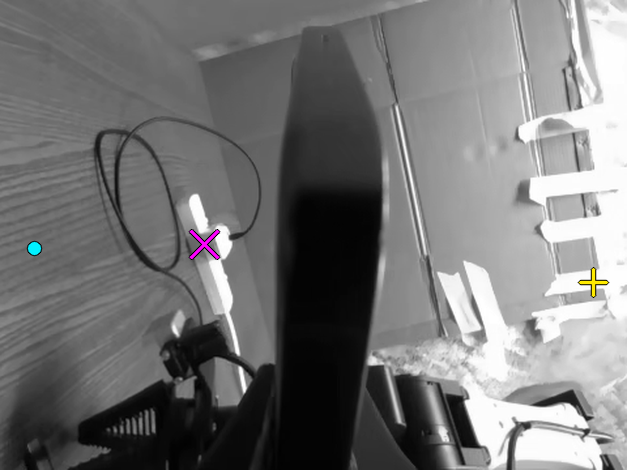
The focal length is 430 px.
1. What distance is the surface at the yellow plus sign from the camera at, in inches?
Relative to the camera, the surface at the yellow plus sign sits at a depth of 43.3 inches.
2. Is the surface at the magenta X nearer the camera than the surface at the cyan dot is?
No
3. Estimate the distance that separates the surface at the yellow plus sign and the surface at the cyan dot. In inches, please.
The surface at the yellow plus sign and the surface at the cyan dot are 47.7 inches apart.
